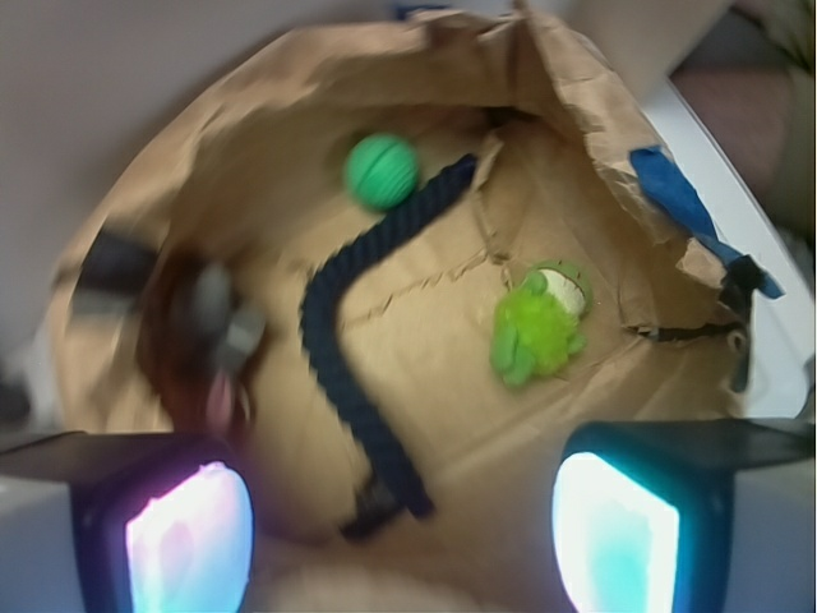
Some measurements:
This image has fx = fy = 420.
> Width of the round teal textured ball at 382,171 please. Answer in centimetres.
4.3 centimetres
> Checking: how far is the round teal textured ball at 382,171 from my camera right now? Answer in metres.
0.231 metres
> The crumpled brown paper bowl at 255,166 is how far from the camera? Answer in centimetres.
23.0 centimetres
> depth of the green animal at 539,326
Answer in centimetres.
20.6 centimetres
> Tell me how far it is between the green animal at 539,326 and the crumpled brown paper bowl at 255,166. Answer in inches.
6.8 inches
